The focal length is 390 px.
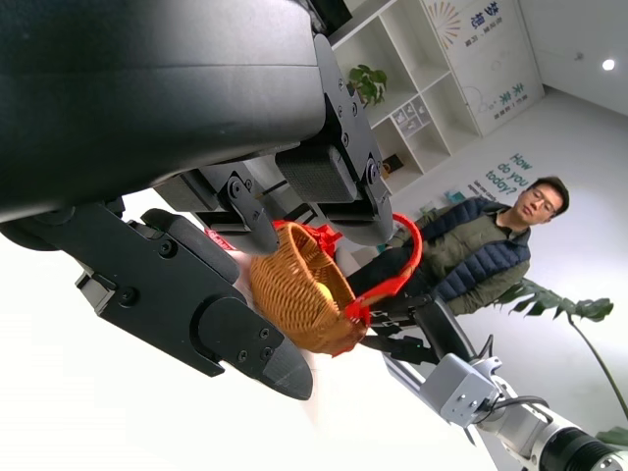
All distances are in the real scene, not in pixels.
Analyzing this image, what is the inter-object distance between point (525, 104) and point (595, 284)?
2094mm

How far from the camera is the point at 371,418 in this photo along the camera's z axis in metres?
0.59

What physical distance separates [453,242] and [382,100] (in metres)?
2.38

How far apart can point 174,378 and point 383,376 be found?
56.2 cm

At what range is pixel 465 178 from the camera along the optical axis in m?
3.77

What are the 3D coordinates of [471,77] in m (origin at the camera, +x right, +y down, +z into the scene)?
(1.431, -1.493, 3.636)

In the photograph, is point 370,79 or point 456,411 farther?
point 370,79

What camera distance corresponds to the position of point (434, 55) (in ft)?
11.96

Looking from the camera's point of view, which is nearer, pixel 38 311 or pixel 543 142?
pixel 38 311

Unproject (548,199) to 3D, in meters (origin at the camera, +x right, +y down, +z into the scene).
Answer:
(1.095, -0.172, 1.850)

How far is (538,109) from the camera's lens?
371.9 centimetres

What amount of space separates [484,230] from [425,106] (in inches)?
88.55

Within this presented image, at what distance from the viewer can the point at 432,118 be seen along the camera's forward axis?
12.853 feet

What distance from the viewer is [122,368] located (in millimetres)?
272

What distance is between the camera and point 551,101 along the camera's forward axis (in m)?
3.67

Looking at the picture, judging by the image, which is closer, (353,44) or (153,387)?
(153,387)

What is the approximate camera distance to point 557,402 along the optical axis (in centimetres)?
230.5

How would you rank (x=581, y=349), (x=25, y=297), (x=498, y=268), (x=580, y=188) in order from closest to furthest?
(x=25, y=297) → (x=498, y=268) → (x=581, y=349) → (x=580, y=188)

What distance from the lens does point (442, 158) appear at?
4.10 metres

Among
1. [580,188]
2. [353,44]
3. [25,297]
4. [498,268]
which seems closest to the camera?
[25,297]

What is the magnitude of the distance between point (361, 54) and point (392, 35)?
331 millimetres

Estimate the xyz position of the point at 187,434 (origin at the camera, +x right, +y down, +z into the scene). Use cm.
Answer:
(-9.6, 14.6, 28.3)

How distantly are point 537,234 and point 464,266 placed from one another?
137.8 centimetres
